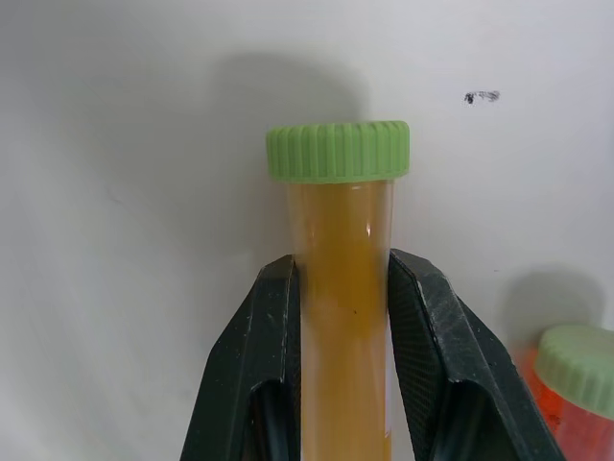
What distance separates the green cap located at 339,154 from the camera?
~7 cm.
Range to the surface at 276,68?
~10 cm.
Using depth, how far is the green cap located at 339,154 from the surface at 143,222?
~6 cm.
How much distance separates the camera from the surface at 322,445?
~10 cm.
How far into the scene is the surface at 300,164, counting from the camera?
~8 cm.
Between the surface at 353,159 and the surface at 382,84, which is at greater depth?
The surface at 382,84.
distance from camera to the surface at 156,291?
~11 cm.
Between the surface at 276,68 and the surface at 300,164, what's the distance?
~3 cm.
